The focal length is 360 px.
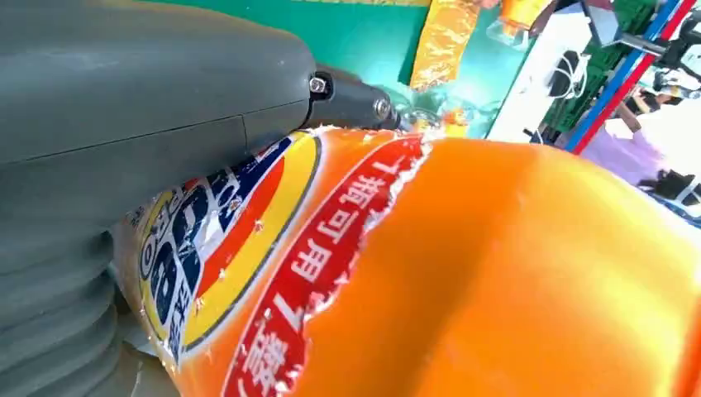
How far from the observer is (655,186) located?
194.4cm

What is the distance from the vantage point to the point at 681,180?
1.935m

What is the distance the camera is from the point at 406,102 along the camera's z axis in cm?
49.5

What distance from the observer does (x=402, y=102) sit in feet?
1.603
